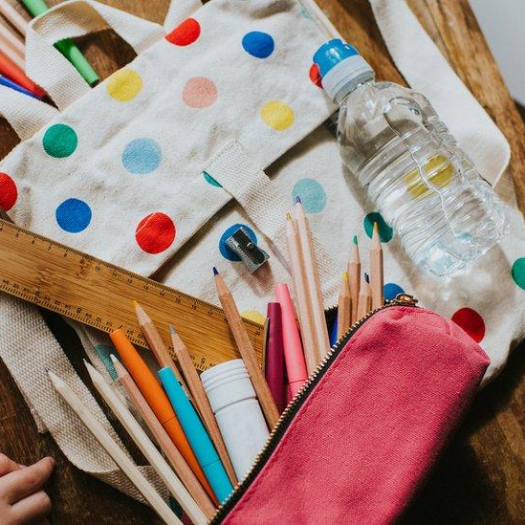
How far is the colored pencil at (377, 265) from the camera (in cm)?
46.8
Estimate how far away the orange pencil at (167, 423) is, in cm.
44.3
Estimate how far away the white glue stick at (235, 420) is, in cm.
42.9
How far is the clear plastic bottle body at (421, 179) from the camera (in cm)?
50.9
